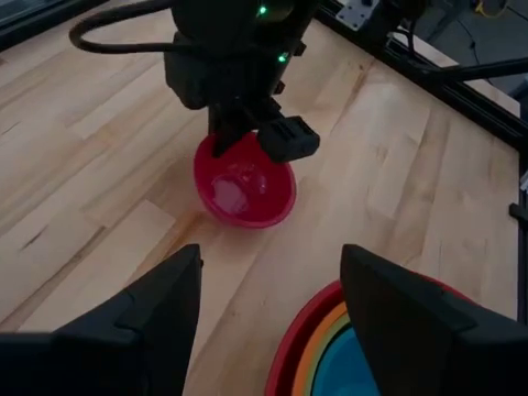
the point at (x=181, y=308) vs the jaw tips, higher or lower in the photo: lower
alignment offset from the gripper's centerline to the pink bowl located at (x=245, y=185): 0.010 meters left, 0.064 meters down
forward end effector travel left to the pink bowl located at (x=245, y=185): 0.288 meters
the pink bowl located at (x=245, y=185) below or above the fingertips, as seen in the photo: above
